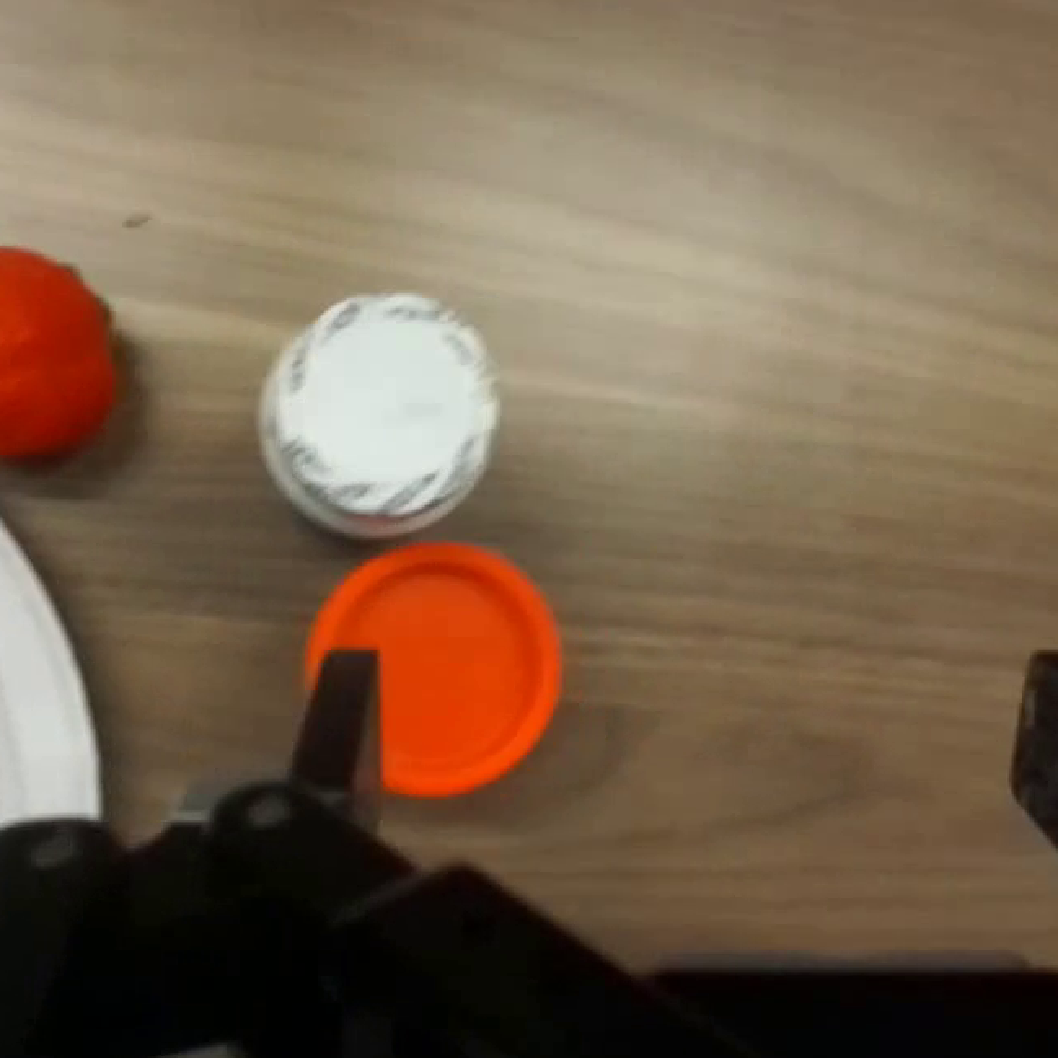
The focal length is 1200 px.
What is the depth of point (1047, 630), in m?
0.32
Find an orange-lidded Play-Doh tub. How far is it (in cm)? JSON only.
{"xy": [476, 669], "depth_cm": 24.5}
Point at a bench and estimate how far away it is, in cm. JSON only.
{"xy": [900, 470], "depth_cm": 31.2}
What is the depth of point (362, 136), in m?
0.29
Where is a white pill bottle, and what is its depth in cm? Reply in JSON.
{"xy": [383, 413], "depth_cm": 21.0}
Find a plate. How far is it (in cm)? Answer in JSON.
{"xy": [36, 683], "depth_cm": 26.3}
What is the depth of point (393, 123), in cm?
29.5
